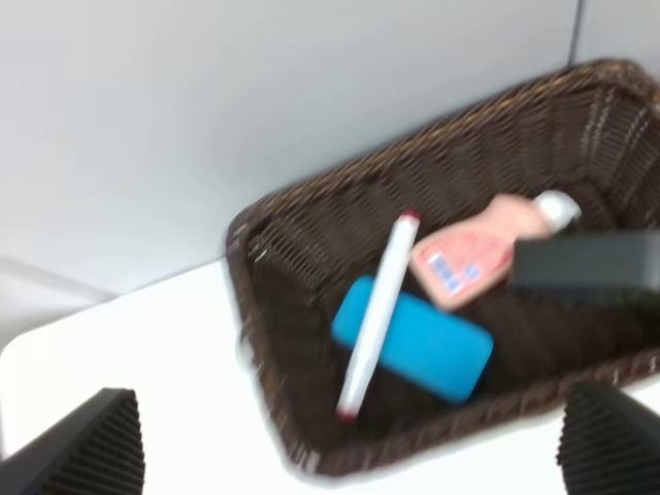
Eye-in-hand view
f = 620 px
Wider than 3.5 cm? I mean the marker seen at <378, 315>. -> no
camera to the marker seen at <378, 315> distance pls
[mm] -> 424 mm
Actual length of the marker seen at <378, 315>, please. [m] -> 0.148 m
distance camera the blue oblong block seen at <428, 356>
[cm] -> 42.9 cm
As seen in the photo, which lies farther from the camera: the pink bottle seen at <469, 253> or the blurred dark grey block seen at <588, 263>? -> the pink bottle
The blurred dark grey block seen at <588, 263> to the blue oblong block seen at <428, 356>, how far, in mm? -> 125 mm
